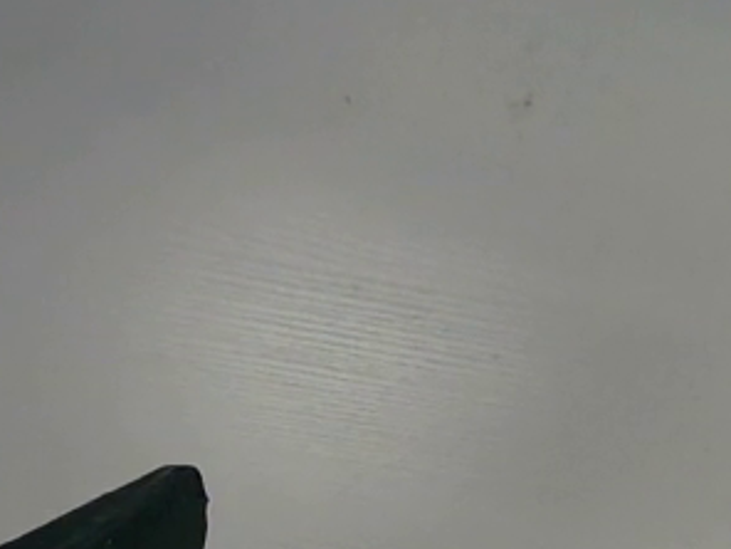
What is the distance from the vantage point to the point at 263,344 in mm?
471

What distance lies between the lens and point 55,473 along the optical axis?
0.448 m

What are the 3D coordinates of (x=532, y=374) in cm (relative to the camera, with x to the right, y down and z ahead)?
(8.2, 4.9, 46.5)

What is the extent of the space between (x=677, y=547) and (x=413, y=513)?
0.415 feet

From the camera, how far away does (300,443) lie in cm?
45.2

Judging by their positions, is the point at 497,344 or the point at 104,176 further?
the point at 104,176

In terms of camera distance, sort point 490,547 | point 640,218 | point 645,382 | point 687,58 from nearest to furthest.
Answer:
point 490,547 < point 645,382 < point 640,218 < point 687,58

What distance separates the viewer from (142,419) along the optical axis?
0.457 meters

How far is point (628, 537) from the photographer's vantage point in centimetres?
43.4

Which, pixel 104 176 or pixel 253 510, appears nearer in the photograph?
pixel 253 510

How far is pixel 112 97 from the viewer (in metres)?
0.521

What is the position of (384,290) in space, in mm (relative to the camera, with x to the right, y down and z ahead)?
(10, 8, 482)

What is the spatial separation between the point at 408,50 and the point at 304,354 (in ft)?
0.586

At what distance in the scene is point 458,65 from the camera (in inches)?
20.92

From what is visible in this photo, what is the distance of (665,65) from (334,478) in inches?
11.48

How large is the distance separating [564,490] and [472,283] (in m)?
0.113

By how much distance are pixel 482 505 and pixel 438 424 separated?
0.145 ft

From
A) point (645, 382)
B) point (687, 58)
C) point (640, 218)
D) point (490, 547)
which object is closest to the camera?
point (490, 547)

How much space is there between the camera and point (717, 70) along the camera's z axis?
1.750 feet

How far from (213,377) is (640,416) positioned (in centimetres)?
20.6

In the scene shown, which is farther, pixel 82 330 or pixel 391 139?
pixel 391 139

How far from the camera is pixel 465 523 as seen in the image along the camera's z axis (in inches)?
17.22

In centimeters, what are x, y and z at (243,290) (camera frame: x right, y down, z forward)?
(-5.7, 0.9, 48.1)
